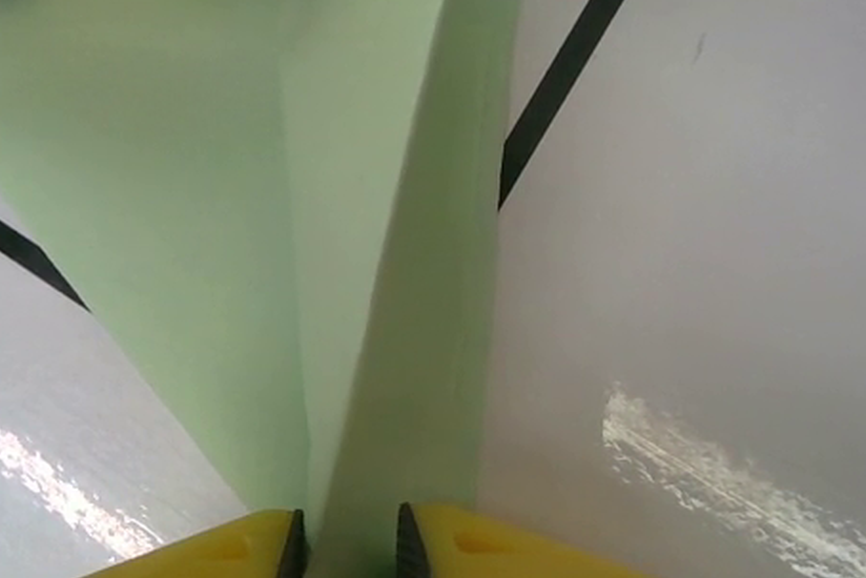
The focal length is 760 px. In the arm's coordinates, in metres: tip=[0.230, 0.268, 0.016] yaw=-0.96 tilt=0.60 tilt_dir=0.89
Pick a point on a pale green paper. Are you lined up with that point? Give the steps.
Pale green paper: pixel (243, 132)
Where the gripper would land, going straight down: (361, 537)
Gap right in the picture ≈ -0.015 m
Gap up in the picture ≈ 0.055 m
Picture right, in the arm's axes = (cos(yaw), sin(yaw)) = (cos(-0.96), sin(-0.96)) = (0.574, -0.819)
Picture up, in the arm's axes = (-sin(yaw), cos(yaw)) = (0.819, 0.574)
Move = gap right * picture right + gap up * picture up = -0.015 * (0.574, -0.819) + 0.055 * (0.819, 0.574) = (0.036, 0.044) m
Target = tip + move = (0.230, 0.268) + (0.036, 0.044) = (0.266, 0.312) m
Length of the move = sqrt(0.036^2 + 0.044^2) = 0.057 m
Lined up (within 0.02 m)? 0.057 >= 0.02, so no
